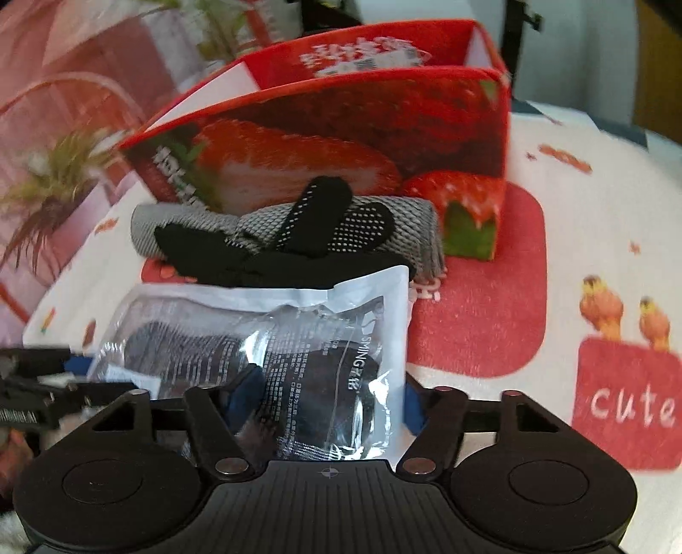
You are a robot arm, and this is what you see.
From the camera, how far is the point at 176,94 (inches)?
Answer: about 20.1 in
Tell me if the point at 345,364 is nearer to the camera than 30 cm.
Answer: yes
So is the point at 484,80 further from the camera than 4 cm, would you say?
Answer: yes
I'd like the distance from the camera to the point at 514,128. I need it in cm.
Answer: about 28.1 cm
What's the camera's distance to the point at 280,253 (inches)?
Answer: about 8.1 in
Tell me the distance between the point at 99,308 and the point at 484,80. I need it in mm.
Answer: about 406 mm
